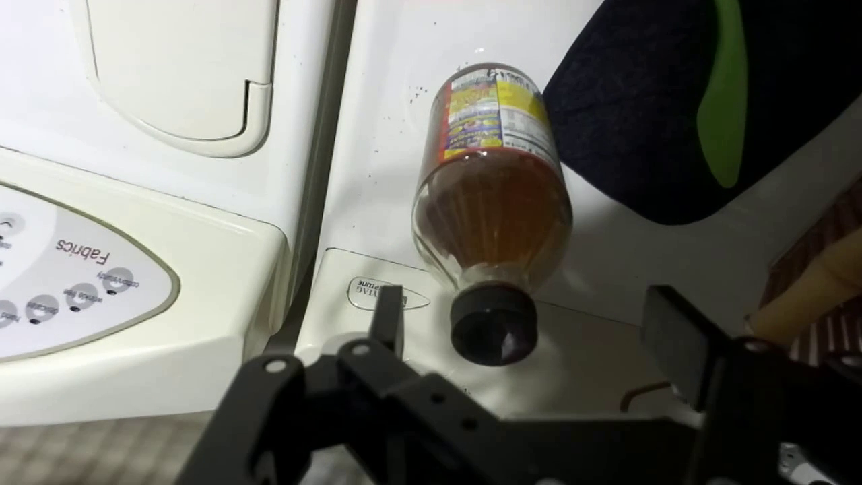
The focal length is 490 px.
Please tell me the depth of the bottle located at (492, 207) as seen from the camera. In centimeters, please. roughly 20.3 cm
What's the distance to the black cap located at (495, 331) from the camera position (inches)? roughly 6.7 in
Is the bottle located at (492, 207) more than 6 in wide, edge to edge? no
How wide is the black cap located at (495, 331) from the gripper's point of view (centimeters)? roughly 3.0 cm
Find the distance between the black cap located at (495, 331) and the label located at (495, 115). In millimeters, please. roughly 113 mm
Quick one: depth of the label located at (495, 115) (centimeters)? roughly 23.6 cm
